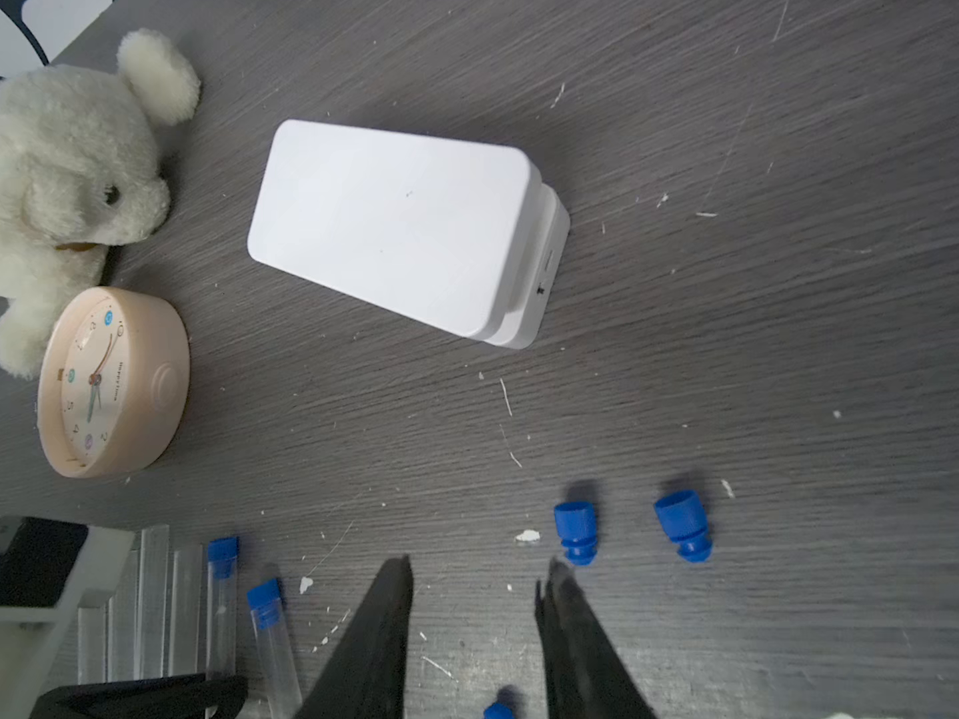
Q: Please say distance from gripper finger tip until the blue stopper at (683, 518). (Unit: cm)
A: 9.4 cm from the fingertips.
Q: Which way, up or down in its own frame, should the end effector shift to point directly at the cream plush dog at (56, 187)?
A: Go up.
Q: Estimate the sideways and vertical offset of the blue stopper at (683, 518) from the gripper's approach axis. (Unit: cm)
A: Go 6.8 cm to the right and 4.0 cm down.
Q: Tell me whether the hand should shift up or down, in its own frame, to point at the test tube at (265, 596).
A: For pointing at the test tube at (265, 596), the required vertical shift in the gripper frame is down.
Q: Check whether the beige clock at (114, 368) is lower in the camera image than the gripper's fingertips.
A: No.
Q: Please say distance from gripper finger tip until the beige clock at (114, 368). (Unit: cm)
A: 32.1 cm from the fingertips.
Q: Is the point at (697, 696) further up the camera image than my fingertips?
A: No.
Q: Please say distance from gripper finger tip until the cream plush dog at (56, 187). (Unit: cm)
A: 35.3 cm from the fingertips.
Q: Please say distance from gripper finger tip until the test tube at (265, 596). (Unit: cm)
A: 21.6 cm from the fingertips.
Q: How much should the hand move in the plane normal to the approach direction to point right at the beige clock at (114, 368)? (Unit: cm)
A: Aligning the claw with the beige clock at (114, 368) in gripper coordinates takes 25.1 cm to the left and 6.8 cm down.
